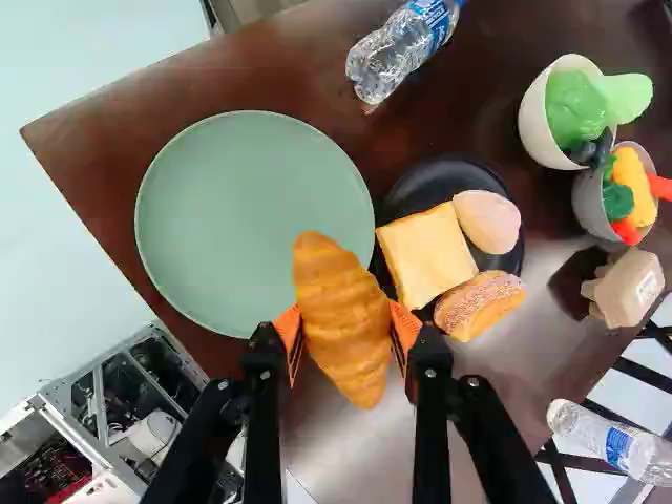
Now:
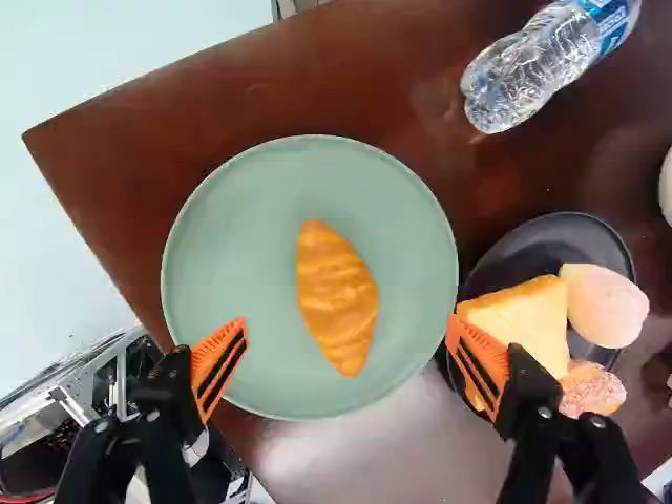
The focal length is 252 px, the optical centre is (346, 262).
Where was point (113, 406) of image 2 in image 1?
[93, 416]
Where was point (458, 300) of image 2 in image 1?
[377, 229]
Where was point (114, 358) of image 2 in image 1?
[91, 372]
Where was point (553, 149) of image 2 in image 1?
[429, 114]
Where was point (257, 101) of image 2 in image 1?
[199, 94]
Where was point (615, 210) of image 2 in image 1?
[490, 155]
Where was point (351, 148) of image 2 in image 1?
[273, 120]
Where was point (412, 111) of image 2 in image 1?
[316, 94]
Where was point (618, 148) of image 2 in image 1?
[480, 109]
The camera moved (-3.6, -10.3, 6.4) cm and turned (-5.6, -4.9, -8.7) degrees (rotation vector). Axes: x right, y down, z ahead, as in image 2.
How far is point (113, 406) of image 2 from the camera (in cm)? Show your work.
Same point in image 1: (93, 416)
Lens distortion: too large to triangulate
Depth by eye ≈ 47.8 cm
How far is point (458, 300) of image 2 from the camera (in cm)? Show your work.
Same point in image 1: (377, 229)
Lens distortion: small
Without the rotation = (377, 229) rotated by (5.6, 4.9, 8.7) degrees = (407, 210)
Shift in y = 210 - 300 = -90 px
Pixels from centre = 210 - 262 = -52 px
Depth = (focal length · move down - pixels from centre · move ahead) / shift = (252 · (-10.3) - (-52) · 6.4) / (-90) = (-2595.6 - (-332.8)) / (-90) = -2262.8 / (-90) = 25.1 cm
